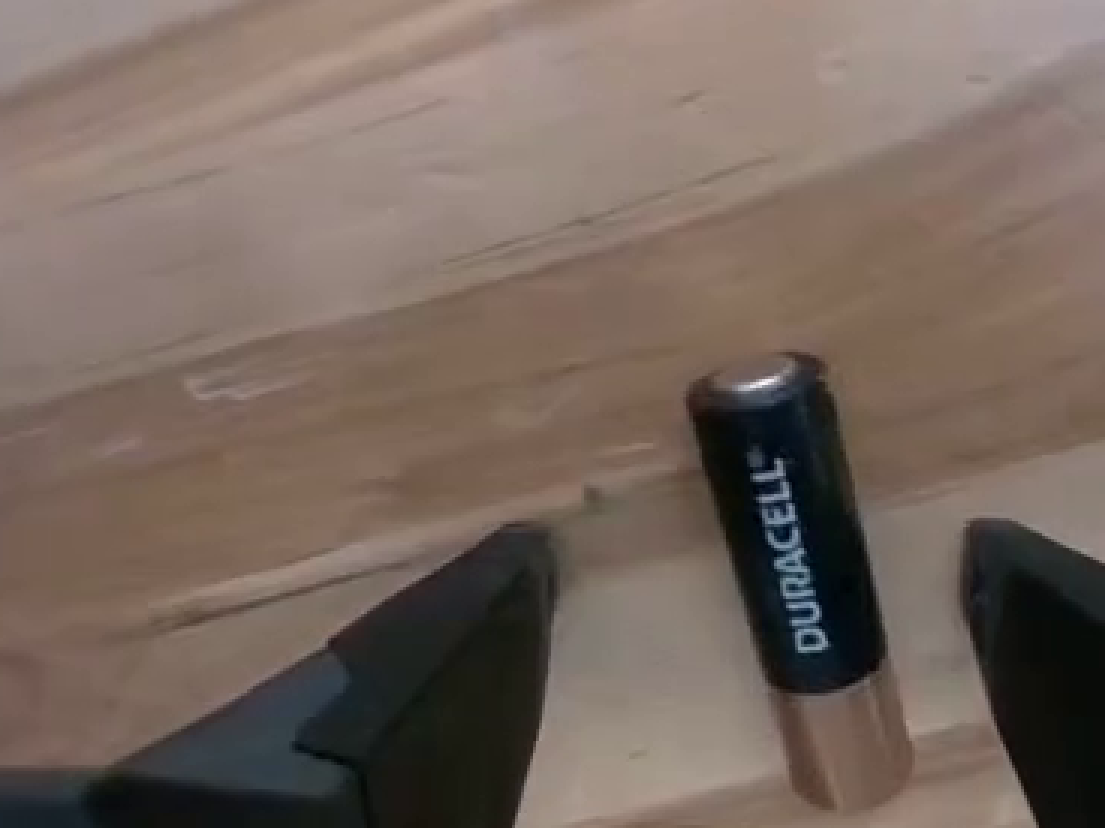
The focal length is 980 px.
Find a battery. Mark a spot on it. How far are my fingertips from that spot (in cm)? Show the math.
Where the fingertips would meet: at (774, 570), depth ~ 11.0 cm
Battery: at (760, 404), depth ~ 8.9 cm
Forward = object depth - fingertip depth = 8.9 - 11.0 = -2.1 cm
Right of the fingertips ~ -0.3 cm
Down from the fingertips ~ -1.9 cm
Straight-line distance = sqrt(forward**2 + right**2 + down**2) = sqrt((-2.1)**2 + (-0.3)**2 + (-1.9)**2) = 2.8 cm
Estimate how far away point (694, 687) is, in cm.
11.5
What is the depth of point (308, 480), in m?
0.105
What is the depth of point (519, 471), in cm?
10.5
